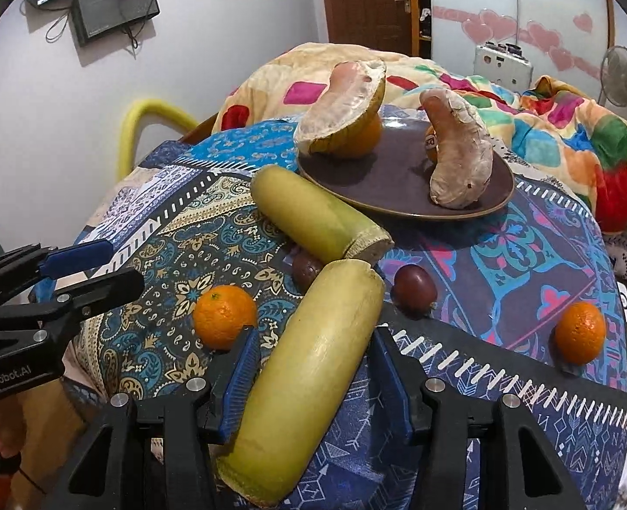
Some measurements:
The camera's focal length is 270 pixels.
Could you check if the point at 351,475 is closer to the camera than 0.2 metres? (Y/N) Y.
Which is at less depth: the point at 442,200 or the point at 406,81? The point at 442,200.
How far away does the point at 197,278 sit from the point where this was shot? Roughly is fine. Roughly 0.17 metres.
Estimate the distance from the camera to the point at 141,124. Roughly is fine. Roughly 0.94 metres.
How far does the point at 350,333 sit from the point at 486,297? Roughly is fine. Roughly 0.09 metres.
